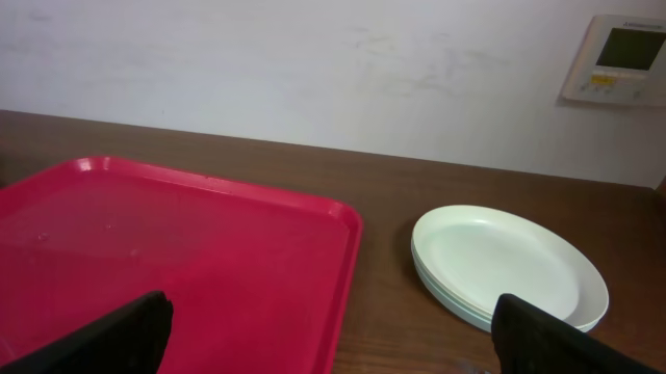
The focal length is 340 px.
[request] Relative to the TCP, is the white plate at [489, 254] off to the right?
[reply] yes
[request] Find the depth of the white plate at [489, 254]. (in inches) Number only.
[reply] 15.7
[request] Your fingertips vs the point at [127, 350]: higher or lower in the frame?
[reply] higher
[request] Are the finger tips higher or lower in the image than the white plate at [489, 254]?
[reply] lower
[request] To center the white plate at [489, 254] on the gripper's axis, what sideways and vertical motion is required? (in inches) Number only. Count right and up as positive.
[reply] 7.4, -6.6
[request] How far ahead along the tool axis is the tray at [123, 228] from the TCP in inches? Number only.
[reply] 9.8
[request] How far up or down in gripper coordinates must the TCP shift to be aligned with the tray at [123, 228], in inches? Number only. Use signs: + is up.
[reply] -5.0
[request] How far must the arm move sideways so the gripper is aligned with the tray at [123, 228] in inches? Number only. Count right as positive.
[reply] -9.2
